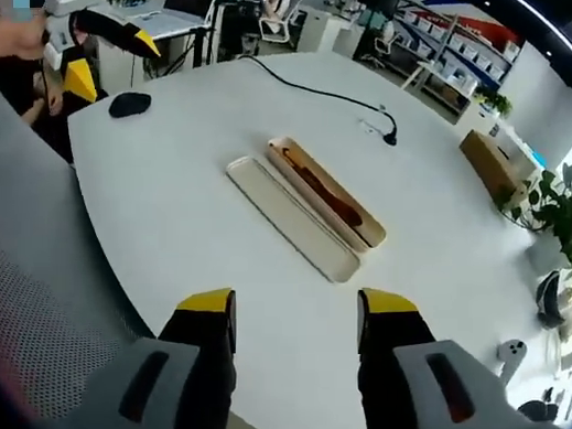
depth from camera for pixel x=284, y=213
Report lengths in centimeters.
Roughly 32.9 centimeters
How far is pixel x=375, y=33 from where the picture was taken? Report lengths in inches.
Roughly 128.7 inches
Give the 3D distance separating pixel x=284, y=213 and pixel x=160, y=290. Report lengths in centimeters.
Roughly 19.6 centimeters
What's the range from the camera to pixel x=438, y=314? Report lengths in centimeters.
Roughly 28.1 centimeters
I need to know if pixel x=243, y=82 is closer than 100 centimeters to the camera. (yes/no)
Yes
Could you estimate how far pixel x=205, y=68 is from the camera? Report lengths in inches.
Roughly 21.7 inches
